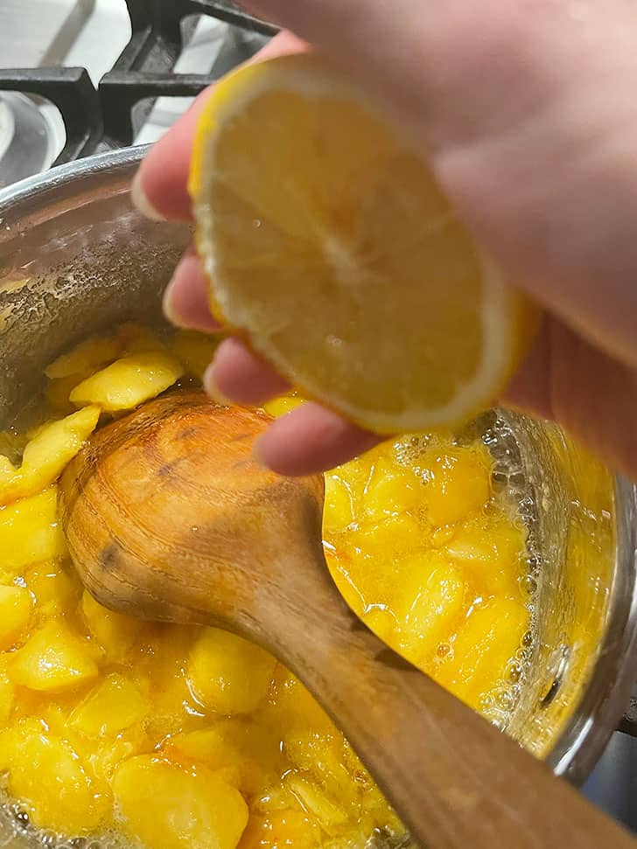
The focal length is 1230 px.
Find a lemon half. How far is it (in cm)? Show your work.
Pixel: (346, 254)
Edge pixels: (218, 86), (470, 414)
Apparent size = sqrt((470 - 218)^2 + (414 - 86)^2) = 414 px
Real size: about 6.8 cm
Depth = focal length * real size / apparent size = 1230 * 6.8 / 414 = 20.2 cm
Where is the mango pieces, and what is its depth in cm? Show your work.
Pixel: (129, 381)
Edge pixels: (72, 400), (181, 365)
Apparent size = sqrt((181 - 72)^2 + (400 - 365)^2) = 114 px
Real size: about 2.8 cm
Depth = focal length * real size / apparent size = 1230 * 2.8 / 114 = 30.2 cm
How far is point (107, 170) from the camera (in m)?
0.28
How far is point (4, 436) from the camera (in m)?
0.32
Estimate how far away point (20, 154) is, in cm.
33.6
